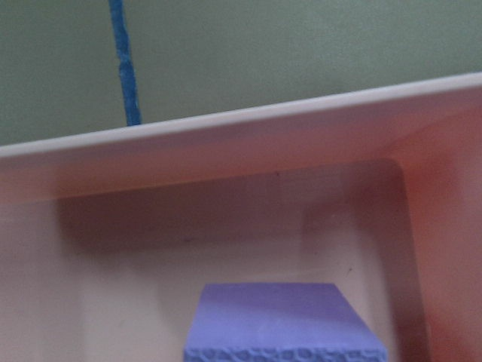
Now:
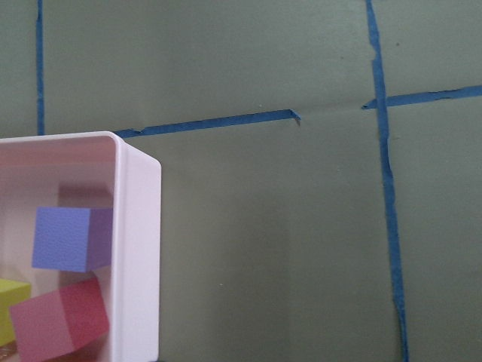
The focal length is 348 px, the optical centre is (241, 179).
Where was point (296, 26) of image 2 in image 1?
out of view
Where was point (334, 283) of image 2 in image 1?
out of view
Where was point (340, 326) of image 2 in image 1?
out of view
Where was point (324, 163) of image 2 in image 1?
out of view
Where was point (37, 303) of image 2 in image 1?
out of view
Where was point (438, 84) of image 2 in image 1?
out of view
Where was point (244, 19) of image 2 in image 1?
out of view
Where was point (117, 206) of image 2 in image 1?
out of view
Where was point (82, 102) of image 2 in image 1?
[215, 62]
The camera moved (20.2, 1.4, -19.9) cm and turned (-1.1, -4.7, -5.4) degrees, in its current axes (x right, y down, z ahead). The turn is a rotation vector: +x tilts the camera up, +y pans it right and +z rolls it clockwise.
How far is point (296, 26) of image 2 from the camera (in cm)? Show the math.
Match in image 1: out of view, so can't triangulate
Estimated depth ≈ 37.5 cm
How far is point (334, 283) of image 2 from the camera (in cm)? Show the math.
Match in image 1: out of view, so can't triangulate
Estimated depth ≈ 34.6 cm
